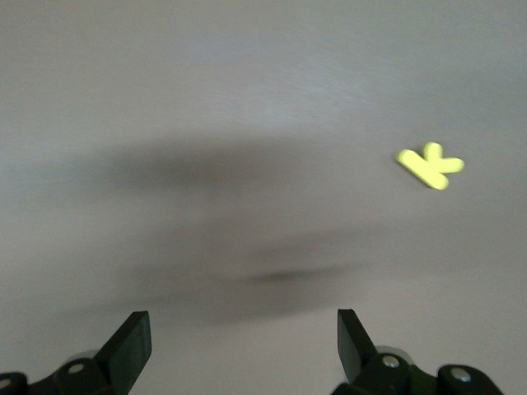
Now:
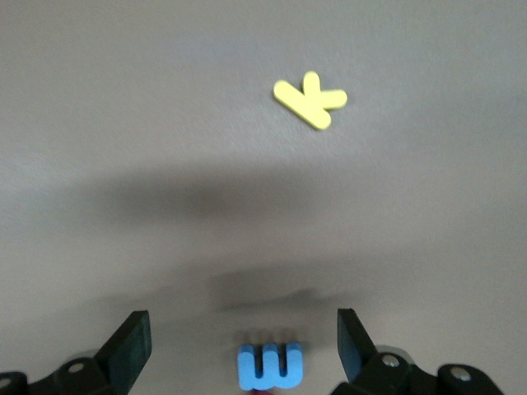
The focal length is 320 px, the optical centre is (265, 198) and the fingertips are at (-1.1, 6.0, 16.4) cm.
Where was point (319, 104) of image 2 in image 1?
[440, 170]
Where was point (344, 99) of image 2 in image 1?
[461, 166]
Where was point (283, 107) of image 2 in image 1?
[404, 169]
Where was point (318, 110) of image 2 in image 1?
[438, 175]
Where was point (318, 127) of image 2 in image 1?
[437, 189]
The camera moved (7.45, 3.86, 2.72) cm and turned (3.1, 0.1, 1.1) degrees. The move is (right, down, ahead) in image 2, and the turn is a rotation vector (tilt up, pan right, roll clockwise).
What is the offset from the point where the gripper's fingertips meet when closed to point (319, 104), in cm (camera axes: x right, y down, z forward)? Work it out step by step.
Same point in image 1: (440, 170)
Lens distortion: small
With the camera's turn undone = (440, 170) rotated by (-3.1, -0.1, -1.1) degrees = (438, 184)
Parallax in x = 438 - 319 = 119 px
Pixels from centre = 438 - 265 = 173 px
Depth = (focal length * move right - pixels from centre * move ahead) / parallax = (320 * 7.45 - 173 * 2.72) / 119 = (2384 - 470.56) / 119 = 1913.44 / 119 = 16.1 cm
Right of the camera = (x - centre x) * depth / focal length = (319 - 265) * 16.1 / 320 = 2.7 cm
Down from the camera = (y - centre y) * depth / focal length = (104 - 198) * 16.1 / 320 = -4.7 cm
From the fingertips = (right, down, depth) - fingertips = (2.7, -4.7, 16.1) - (-1.1, 6.0, 16.4) = (3.8, -10.7, -0.3) cm
Would closing now pinch that exact spot? no
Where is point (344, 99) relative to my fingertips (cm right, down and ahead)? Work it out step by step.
Same point in image 1: (461, 166)
Lens distortion: small
With the camera's turn undone = (461, 166) rotated by (-3.1, -0.1, -1.1) degrees = (459, 180)
Parallax in x = 459 - 344 = 115 px
Pixels from centre = 459 - 265 = 194 px
Depth = (focal length * move right - pixels from centre * move ahead) / parallax = (320 * 7.45 - 194 * 2.72) / 115 = (2384 - 527.68) / 115 = 1856.32 / 115 = 16.1 cm
Right of the camera = (x - centre x) * depth / focal length = (344 - 265) * 16.1 / 320 = 4.0 cm
Down from the camera = (y - centre y) * depth / focal length = (99 - 198) * 16.1 / 320 = -5.0 cm
From the fingertips = (right, down, depth) - fingertips = (4.0, -5.0, 16.1) - (-1.1, 6.0, 16.4) = (5.1, -11.0, -0.3) cm
Would closing now pinch that exact spot? no
